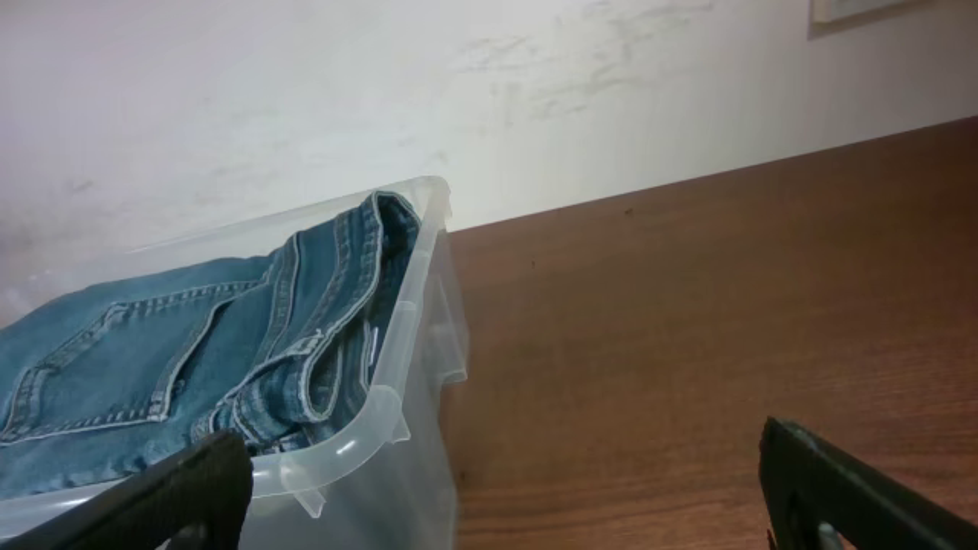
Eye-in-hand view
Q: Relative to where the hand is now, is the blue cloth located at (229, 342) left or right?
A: Left
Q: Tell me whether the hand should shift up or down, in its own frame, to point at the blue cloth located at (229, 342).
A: Down
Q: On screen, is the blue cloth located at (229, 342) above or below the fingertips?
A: Above
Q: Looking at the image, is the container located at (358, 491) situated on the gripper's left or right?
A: Left
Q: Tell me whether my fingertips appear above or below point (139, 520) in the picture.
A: Above
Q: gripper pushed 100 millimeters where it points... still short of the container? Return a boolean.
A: False
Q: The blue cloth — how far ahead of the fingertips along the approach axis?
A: 172 millimeters
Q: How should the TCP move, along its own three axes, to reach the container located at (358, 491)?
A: 56 millimeters left, then 108 millimeters down, then 87 millimeters forward
